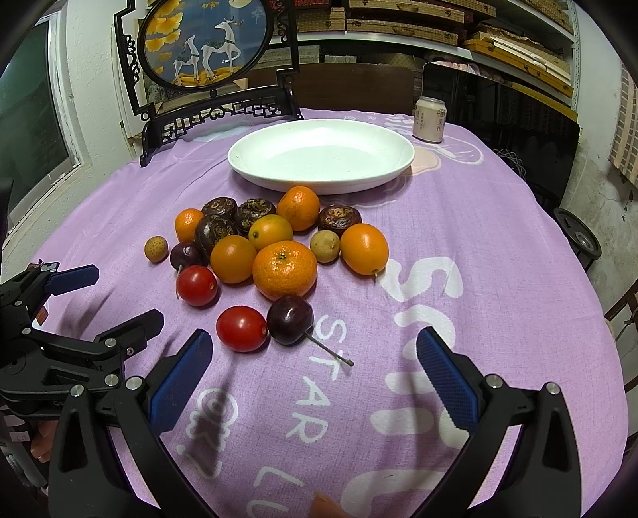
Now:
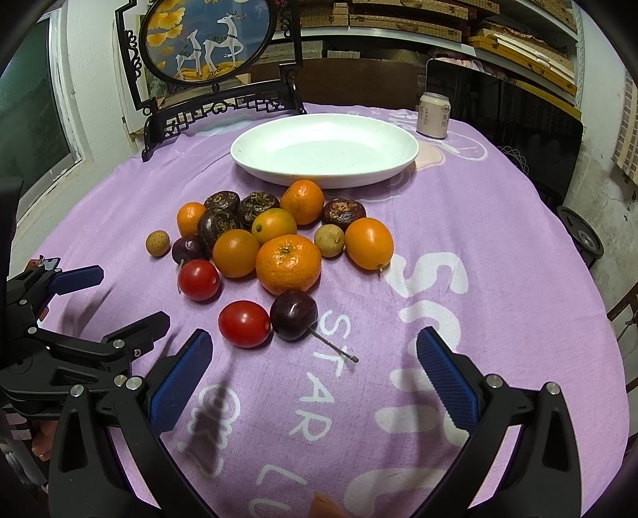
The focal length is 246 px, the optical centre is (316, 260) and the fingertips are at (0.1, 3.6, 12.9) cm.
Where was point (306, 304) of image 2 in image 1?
[302, 309]
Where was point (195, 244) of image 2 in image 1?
[193, 250]
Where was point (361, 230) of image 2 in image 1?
[356, 236]
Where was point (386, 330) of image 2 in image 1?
[381, 334]
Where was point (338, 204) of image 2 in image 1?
[334, 210]
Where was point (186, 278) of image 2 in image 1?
[185, 284]
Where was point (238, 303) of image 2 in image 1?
[236, 308]
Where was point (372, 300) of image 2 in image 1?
[367, 305]
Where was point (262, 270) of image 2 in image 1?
[258, 276]
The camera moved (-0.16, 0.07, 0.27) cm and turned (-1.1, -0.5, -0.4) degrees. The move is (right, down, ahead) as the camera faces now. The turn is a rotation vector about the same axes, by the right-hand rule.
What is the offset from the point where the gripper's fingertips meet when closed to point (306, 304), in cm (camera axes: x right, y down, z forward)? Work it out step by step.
Same point in image 1: (302, 309)
Lens distortion: small
With the camera's turn undone = (302, 309) rotated by (1.1, 0.5, 0.4) degrees = (304, 304)
Shift in x = 304 - 306 = -2 px, too small to triangulate
Depth ≈ 14.3 cm
Right of the camera = (x - centre x) * depth / focal length = (306 - 316) * 14.3 / 246 = -0.6 cm
Down from the camera = (y - centre y) * depth / focal length = (304 - 260) * 14.3 / 246 = 2.6 cm
From the fingertips = (right, down, depth) - fingertips = (-0.6, 2.6, 14.3) - (0.1, 3.6, 12.9) = (-0.7, -1.0, 1.4) cm
Between the fingers? no
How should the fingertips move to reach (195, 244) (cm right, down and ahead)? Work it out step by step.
Same point in image 1: (193, 250)
Lens distortion: small
With the camera's turn undone = (193, 250) rotated by (1.1, 0.5, 0.4) degrees = (196, 244)
Shift in x = 196 - 195 = 1 px, too small to triangulate
Depth ≈ 18.4 cm
Right of the camera ≈ -9.9 cm
Down from the camera ≈ -1.3 cm
From the fingertips = (right, down, depth) - fingertips = (-9.9, -1.3, 18.4) - (0.1, 3.6, 12.9) = (-10.0, -4.9, 5.5) cm
Between the fingers? no
